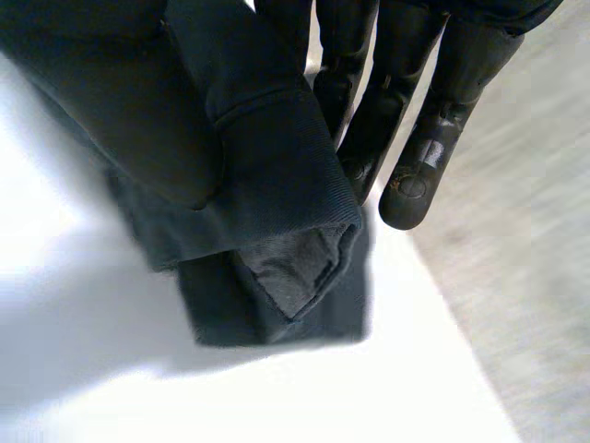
please estimate depth for pixel (377, 390)
Use cm. Roughly is fine. Use a full sentence. Pixel (377, 390) has a depth from the camera of 34 centimeters.
How much distance separates the camera from pixel (116, 263) in cm? Roughly is fine. Use a full sentence. Pixel (116, 263) lies at roughly 20 centimeters from the camera.
Estimate depth: pixel (456, 357). Use cm. Roughly is fine. Use a full sentence. In this image, the depth of pixel (456, 357) is roughly 55 centimeters.
Figure out whether pixel (449, 414) or pixel (389, 261) is nearer the camera. Use a full sentence. Looking at pixel (389, 261) and pixel (449, 414), the camera sits closer to pixel (449, 414).
what depth is pixel (532, 205) at
Use cm. Roughly is fine. Use a full sentence. The z-distance from the camera to pixel (532, 205) is 50 centimeters.
Please report the distance between the lens and pixel (529, 194). Use cm. Roughly is fine. Use a full sentence. The camera's distance to pixel (529, 194) comes out to 50 centimeters.
